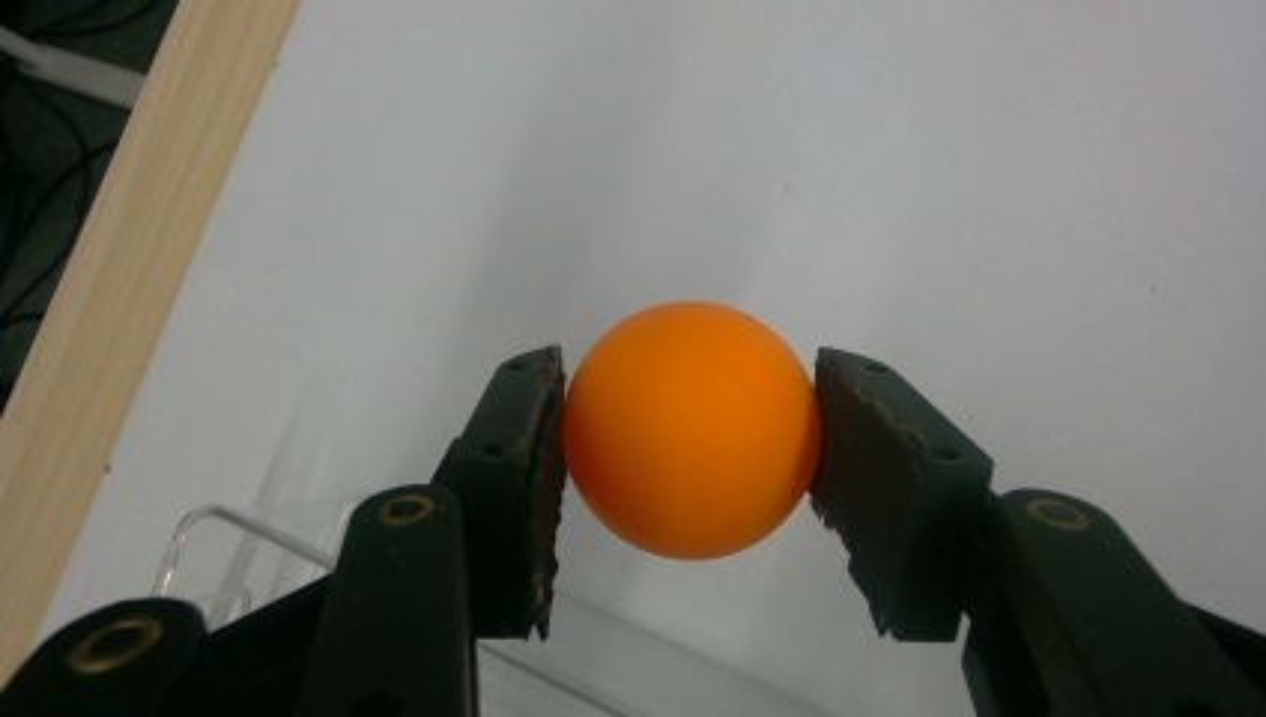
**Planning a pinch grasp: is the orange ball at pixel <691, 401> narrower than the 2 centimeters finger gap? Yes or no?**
No.

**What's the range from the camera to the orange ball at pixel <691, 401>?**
7.9 centimeters.

